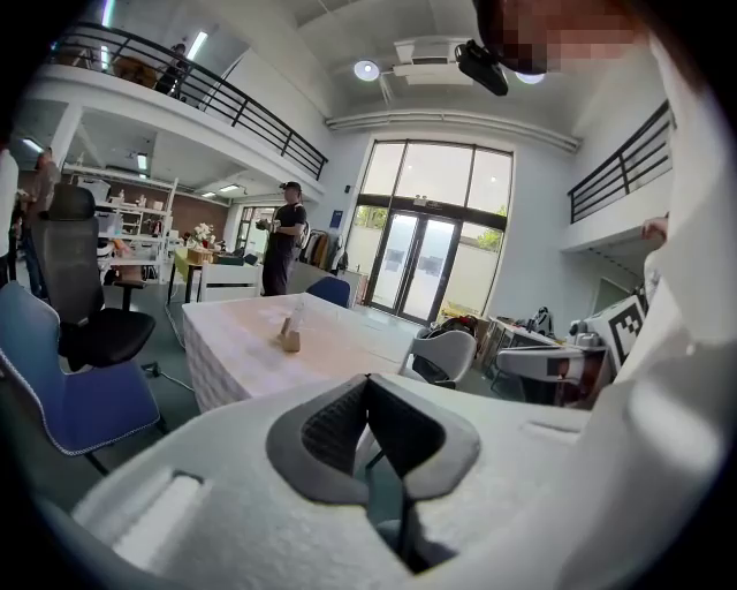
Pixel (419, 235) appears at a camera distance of 3.7 m.
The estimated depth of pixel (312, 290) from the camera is 1.5 m.
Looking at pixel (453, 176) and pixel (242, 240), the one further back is pixel (242, 240).
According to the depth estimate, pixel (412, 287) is 3.8 m from the camera.
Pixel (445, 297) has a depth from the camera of 3.6 m.
